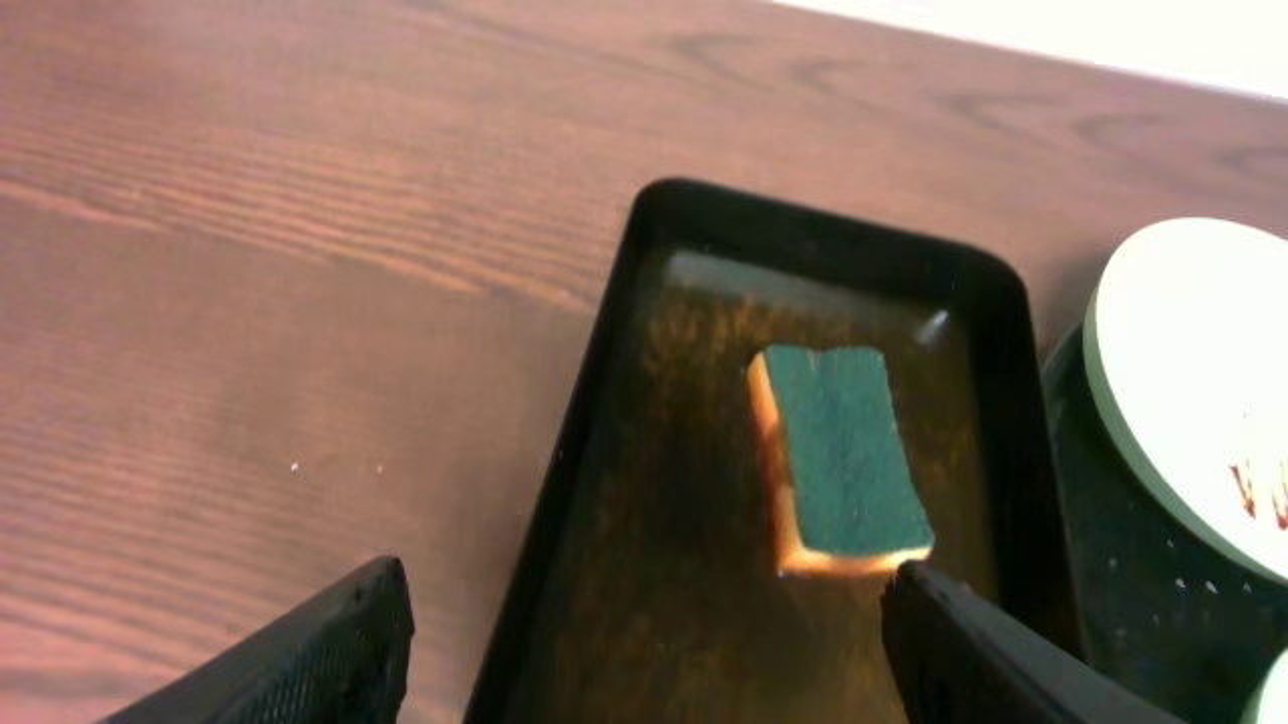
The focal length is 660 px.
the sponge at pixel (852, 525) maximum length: 88 mm.
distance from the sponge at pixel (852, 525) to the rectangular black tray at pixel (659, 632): 78 mm.
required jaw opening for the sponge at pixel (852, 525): 52 mm.
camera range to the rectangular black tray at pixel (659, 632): 232 mm.
